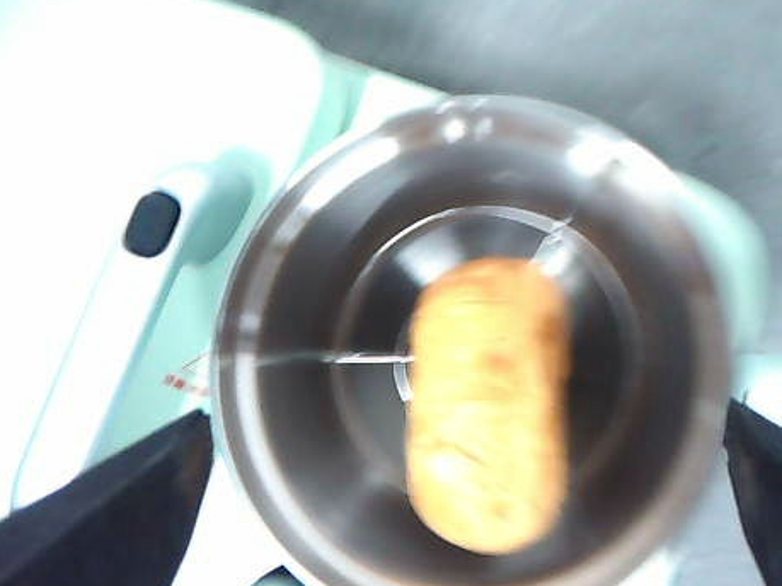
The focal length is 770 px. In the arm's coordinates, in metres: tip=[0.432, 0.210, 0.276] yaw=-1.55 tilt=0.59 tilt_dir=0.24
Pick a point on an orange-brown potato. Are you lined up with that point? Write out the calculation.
Orange-brown potato: pixel (488, 401)
Going straight down, the gripper lands at: (518, 420)
Gap right in the picture ≈ -0.008 m
Gap up in the picture ≈ 0.005 m
Picture right, in the arm's axes = (cos(yaw), sin(yaw)) = (cos(-1.55), sin(-1.55)) = (0.021, -1.000)
Picture up, in the arm's axes = (-sin(yaw), cos(yaw)) = (1.000, 0.021)
Move = gap right × picture right + gap up × picture up = -0.008 × (0.021, -1.000) + 0.005 × (1.000, 0.021) = (0.005, 0.008) m
Goal = tip + move = (0.432, 0.210) + (0.005, 0.008) = (0.437, 0.218) m
Distance to move = √(0.005² + 0.008²) = 0.009 m
Lined up (within 0.02 m)? 0.009 < 0.02, so yes
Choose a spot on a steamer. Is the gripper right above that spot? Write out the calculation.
Steamer: pixel (472, 355)
Going straight down, the gripper lands at: (518, 420)
Gap right in the picture ≈ -0.013 m
Gap up in the picture ≈ 0.018 m
Picture right, in the arm's axes = (cos(yaw), sin(yaw)) = (cos(-1.55), sin(-1.55)) = (0.021, -1.000)
Picture up, in the arm's axes = (-sin(yaw), cos(yaw)) = (1.000, 0.021)
Move = gap right × picture right + gap up × picture up = -0.013 × (0.021, -1.000) + 0.018 × (1.000, 0.021) = (0.018, 0.013) m
Goal = tip + move = (0.432, 0.210) + (0.018, 0.013) = (0.450, 0.223) m
Distance to move = √(0.018² + 0.013²) = 0.022 m
Lined up (within 0.02 m)? 0.022 ≥ 0.02, so no
